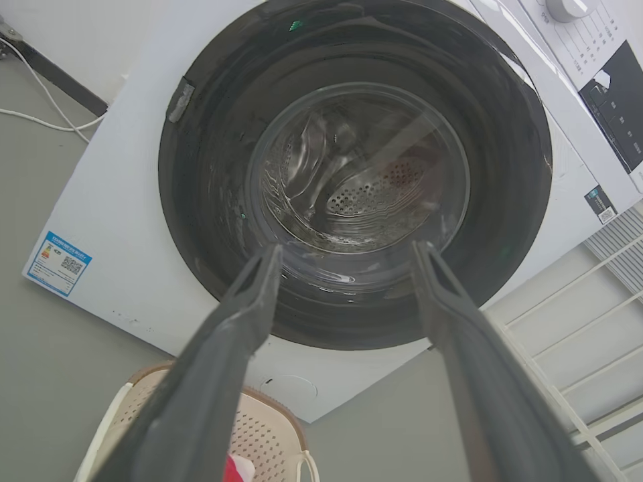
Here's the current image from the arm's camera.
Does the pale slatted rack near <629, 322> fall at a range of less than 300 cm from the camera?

yes

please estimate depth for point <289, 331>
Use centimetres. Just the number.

52.4

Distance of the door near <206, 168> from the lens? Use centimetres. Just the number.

41.4

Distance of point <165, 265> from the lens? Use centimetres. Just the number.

52.1

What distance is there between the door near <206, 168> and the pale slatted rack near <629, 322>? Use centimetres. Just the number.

190.1

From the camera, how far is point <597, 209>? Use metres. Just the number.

0.439

